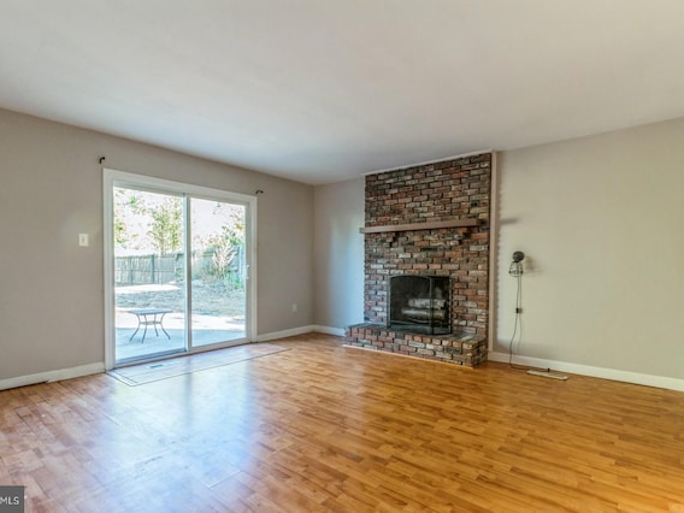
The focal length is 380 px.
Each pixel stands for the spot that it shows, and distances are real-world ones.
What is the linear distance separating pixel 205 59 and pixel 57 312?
2.77 meters

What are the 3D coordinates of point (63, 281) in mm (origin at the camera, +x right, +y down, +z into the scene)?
(-2659, 236, 3509)

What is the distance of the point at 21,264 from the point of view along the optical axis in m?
3.25

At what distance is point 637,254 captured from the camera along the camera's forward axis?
369cm

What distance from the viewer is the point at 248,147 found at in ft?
13.8

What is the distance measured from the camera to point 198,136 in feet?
12.6

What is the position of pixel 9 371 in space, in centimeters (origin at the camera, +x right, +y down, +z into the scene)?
(-290, 100, 319)

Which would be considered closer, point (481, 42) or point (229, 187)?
point (481, 42)

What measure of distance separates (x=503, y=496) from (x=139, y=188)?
4.22 meters

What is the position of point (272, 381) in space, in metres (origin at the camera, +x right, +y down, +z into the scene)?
(-0.66, 1.18, 3.57)

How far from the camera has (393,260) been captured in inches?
207

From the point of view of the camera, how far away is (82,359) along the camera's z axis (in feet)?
11.9

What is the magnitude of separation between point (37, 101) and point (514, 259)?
15.5 feet

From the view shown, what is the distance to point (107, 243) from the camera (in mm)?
3790

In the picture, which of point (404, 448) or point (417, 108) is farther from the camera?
point (417, 108)

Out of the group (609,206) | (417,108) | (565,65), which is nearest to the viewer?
(565,65)

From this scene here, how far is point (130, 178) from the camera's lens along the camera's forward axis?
3962 mm

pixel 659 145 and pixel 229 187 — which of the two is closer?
pixel 659 145

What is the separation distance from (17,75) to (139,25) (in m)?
1.29

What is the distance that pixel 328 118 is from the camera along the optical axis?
339 centimetres

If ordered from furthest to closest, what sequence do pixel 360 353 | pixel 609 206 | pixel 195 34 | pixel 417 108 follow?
1. pixel 360 353
2. pixel 609 206
3. pixel 417 108
4. pixel 195 34

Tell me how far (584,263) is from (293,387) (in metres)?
3.14

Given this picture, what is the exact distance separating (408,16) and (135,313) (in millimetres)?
3855
